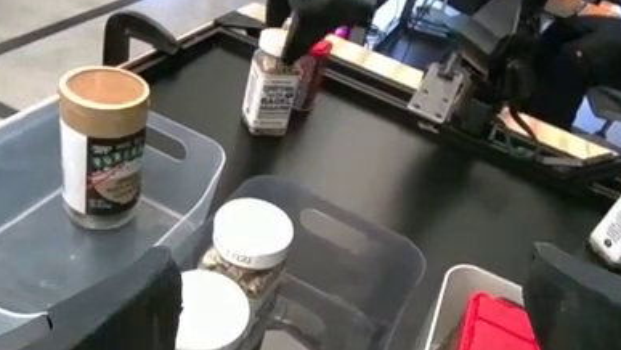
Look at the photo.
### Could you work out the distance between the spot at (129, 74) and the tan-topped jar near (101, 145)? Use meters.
Approximately 0.059 meters

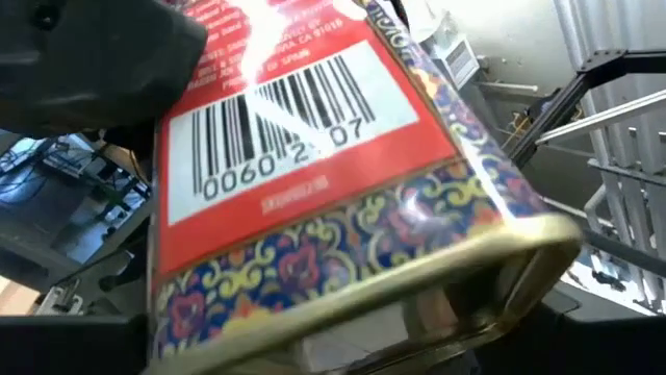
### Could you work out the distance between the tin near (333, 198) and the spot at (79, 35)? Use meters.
Approximately 0.061 meters

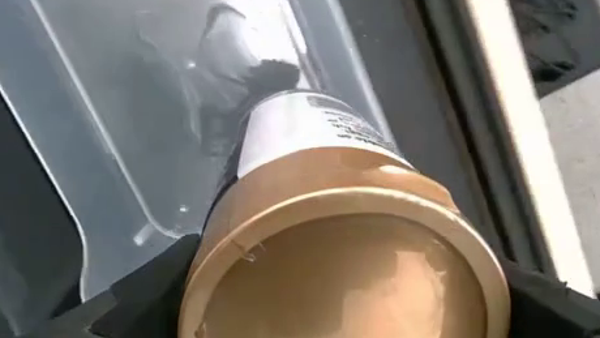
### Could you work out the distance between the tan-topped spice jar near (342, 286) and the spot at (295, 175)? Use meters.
Approximately 0.024 meters

